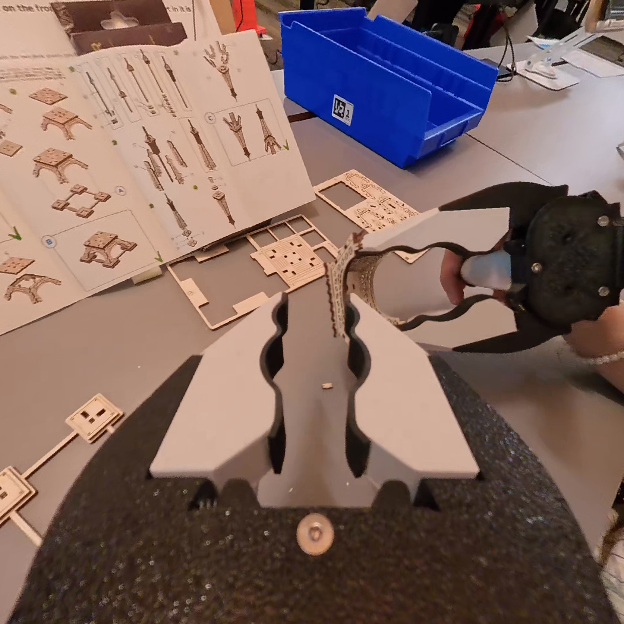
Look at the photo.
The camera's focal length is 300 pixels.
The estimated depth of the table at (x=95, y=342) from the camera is 24.3 cm.
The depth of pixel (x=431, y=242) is 18.4 cm.
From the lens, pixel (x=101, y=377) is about 22.7 cm away.
